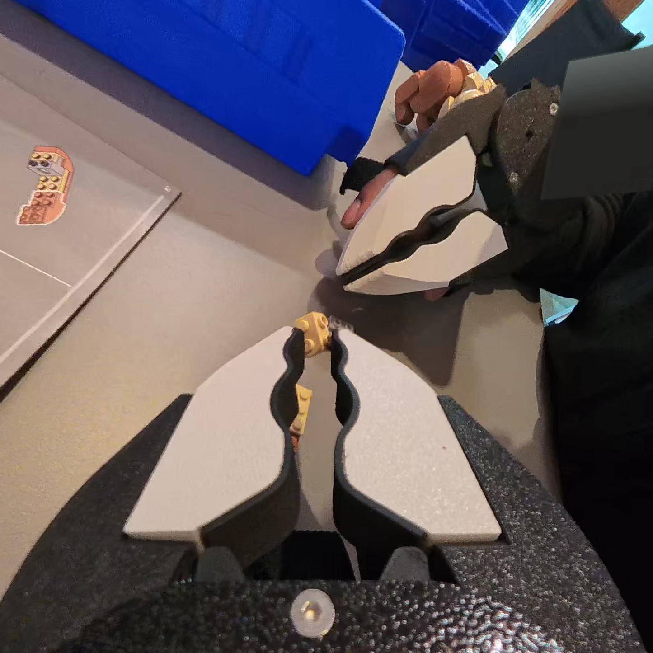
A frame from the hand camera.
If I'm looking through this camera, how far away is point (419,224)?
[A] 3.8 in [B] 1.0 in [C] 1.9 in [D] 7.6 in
D
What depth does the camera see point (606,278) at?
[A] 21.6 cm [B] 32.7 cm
B
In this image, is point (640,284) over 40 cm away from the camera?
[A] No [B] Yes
A
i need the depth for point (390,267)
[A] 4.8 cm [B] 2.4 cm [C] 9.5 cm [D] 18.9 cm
D
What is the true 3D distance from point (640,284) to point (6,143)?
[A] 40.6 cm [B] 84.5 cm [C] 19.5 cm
A
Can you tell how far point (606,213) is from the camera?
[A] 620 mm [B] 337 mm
B
